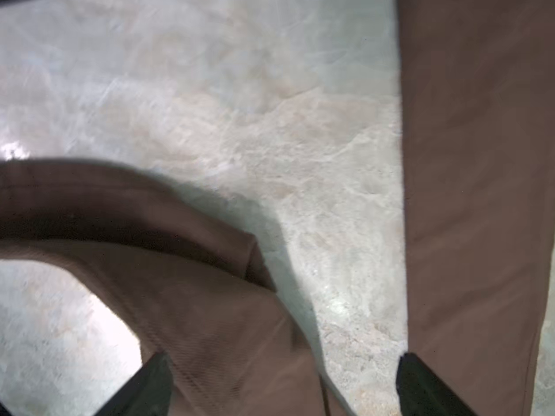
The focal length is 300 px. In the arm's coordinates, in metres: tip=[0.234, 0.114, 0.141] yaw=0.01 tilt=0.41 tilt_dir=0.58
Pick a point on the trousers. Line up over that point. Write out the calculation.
Trousers: pixel (485, 153)
Going straight down, the gripper lands at: (225, 243)
Gap right in the image ~ 0.258 m
Gap up in the image ~ 0.038 m
Image right, in the arm's axes = (cos(yaw), sin(yaw)) = (cos(0.01), sin(0.01)) = (1.000, 0.010)
Image up, in the arm's axes = (-sin(yaw), cos(yaw)) = (-0.010, 1.000)
Move = gap right * image right + gap up * image up = 0.258 * (1.000, 0.010) + 0.038 * (-0.010, 1.000) = (0.258, 0.041) m
Goal = tip + move = (0.234, 0.114) + (0.258, 0.041) = (0.492, 0.155) m
Length of the move = sqrt(0.258**2 + 0.041**2) = 0.261 m
Lined up before moving (within 0.02 m)? 0.261 >= 0.02, so no
